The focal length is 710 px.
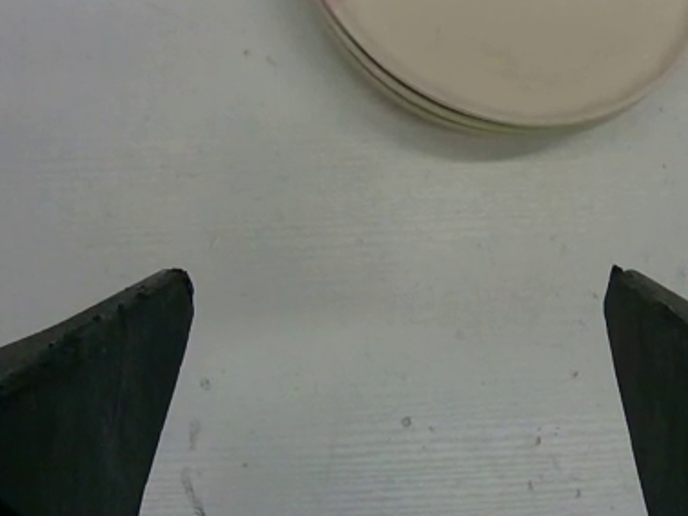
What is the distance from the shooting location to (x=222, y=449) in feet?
1.07

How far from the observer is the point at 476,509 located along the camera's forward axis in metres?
0.33

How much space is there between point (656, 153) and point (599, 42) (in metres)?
0.07

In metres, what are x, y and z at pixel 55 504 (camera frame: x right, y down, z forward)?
(-0.039, 0.033, 0.104)

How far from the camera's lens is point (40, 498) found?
0.10 m

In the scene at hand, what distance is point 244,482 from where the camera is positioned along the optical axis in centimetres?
32.7

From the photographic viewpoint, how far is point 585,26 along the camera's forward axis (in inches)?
12.29

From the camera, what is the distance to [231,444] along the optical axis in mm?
327

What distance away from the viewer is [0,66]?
329mm

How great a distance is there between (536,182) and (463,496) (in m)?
0.15

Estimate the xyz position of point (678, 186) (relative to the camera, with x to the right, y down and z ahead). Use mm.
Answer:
(175, -37, 352)

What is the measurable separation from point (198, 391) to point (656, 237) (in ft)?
0.77

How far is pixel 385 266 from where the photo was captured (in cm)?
33.7

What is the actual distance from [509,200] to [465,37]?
85mm

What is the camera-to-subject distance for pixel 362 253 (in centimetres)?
33.6

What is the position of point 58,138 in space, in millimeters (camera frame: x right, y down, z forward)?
(-126, -54, 329)

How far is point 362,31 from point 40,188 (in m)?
0.16

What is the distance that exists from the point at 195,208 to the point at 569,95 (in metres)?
0.18
